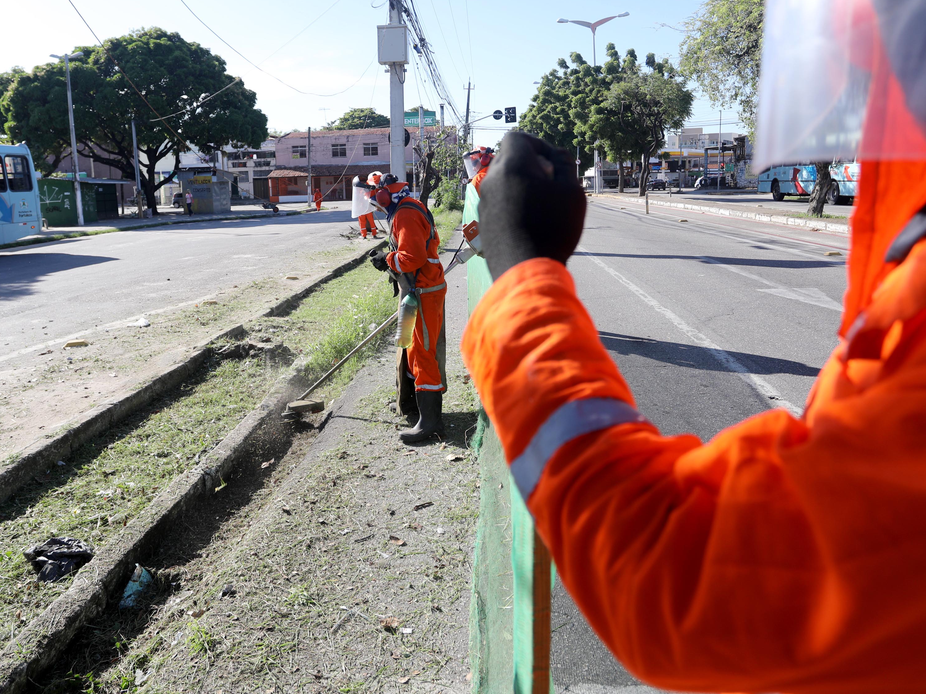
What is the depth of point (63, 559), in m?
3.439
